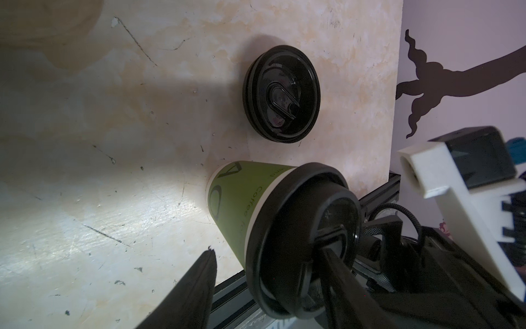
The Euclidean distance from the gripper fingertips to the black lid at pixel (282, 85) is seven inches.
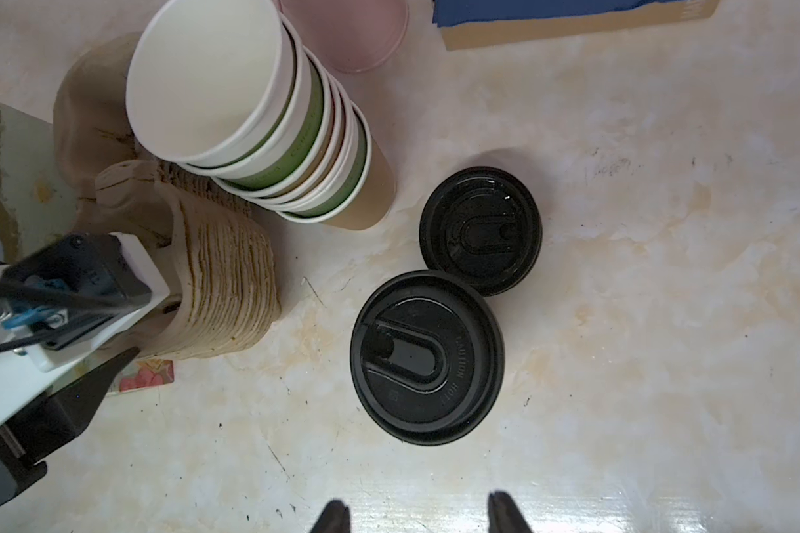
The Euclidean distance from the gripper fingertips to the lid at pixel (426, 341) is six inches.
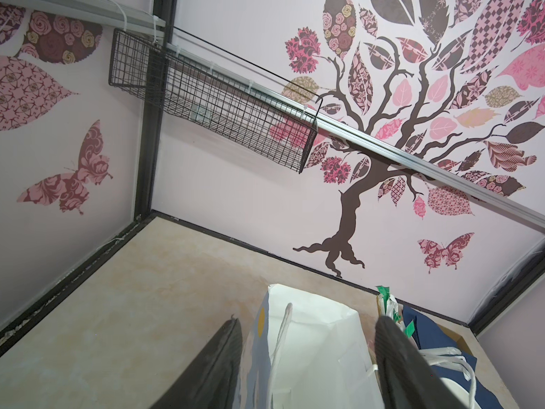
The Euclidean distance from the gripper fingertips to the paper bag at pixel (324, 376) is eleven inches.
